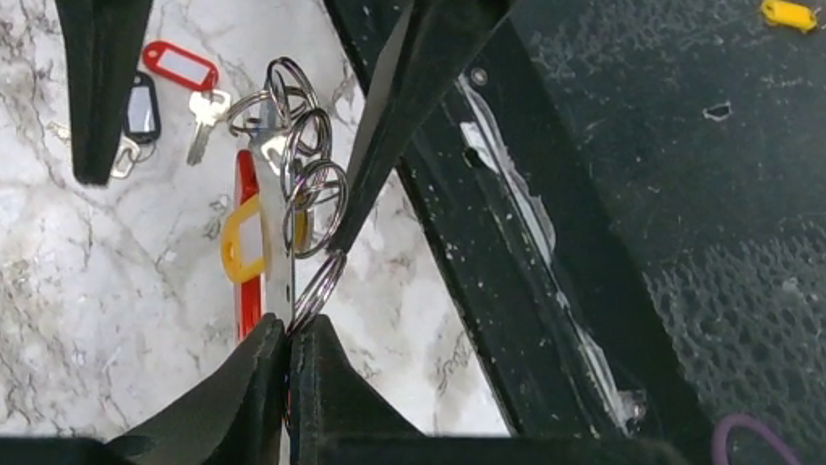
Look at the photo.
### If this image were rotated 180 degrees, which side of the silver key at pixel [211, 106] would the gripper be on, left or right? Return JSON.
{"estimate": "left"}

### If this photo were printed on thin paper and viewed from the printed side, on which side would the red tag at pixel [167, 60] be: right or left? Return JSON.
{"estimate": "left"}

